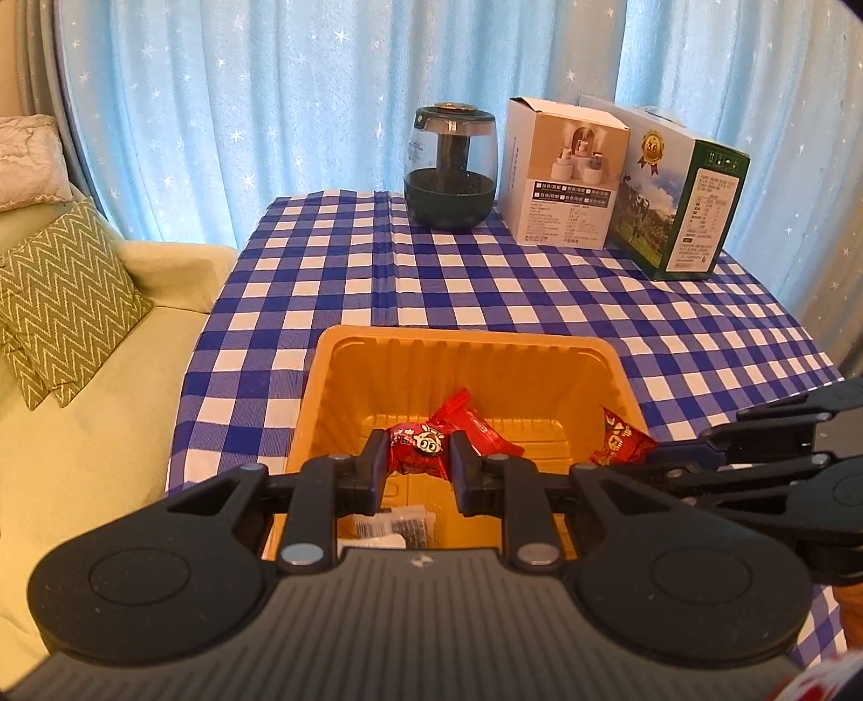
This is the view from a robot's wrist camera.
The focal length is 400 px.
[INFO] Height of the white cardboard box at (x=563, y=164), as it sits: 0.180 m
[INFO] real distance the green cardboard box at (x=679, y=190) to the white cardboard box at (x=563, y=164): 0.150 m
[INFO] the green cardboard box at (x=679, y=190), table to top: 0.193 m
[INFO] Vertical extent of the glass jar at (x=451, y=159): 0.156 m
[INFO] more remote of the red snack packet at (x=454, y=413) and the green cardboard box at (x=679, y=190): the green cardboard box
